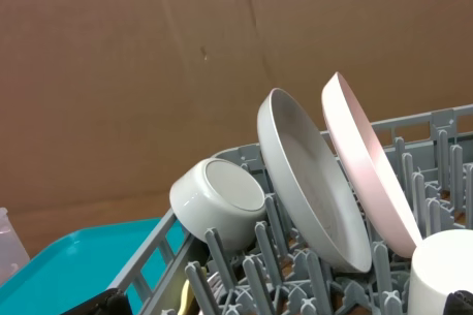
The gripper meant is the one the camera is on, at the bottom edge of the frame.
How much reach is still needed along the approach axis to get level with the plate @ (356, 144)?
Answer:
About 0.156 metres
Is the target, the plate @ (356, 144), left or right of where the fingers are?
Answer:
Right
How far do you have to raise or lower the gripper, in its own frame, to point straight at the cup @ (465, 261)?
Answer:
Down 0.045 metres
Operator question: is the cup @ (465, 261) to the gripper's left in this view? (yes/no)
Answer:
No
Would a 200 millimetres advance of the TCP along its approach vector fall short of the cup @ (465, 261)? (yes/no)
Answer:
No
